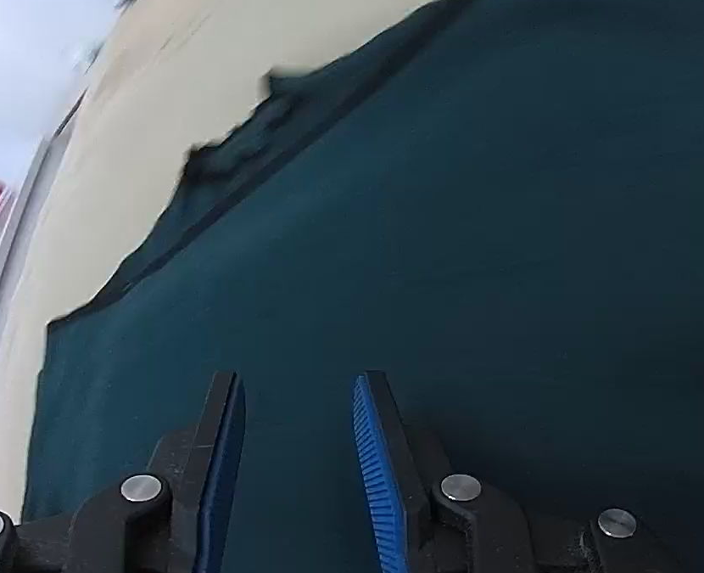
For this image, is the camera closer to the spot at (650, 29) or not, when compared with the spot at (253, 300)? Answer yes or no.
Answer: Yes.
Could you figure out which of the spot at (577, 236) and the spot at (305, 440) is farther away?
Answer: The spot at (305, 440).
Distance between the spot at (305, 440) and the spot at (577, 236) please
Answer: 0.102 meters.
